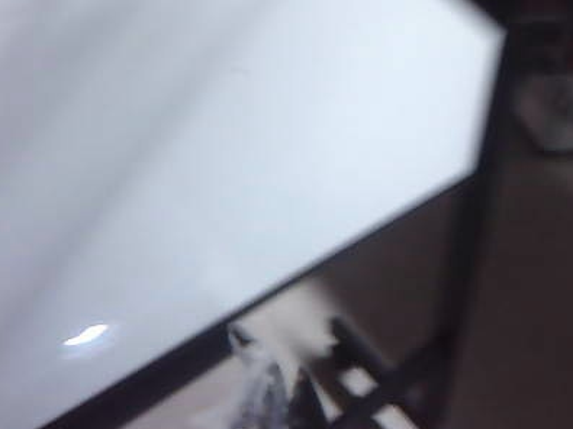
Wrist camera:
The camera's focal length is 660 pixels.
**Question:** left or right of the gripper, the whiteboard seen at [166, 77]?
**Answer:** Left

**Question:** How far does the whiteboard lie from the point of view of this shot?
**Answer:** 408mm

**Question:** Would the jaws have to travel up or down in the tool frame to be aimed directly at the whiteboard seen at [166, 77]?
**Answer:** Down

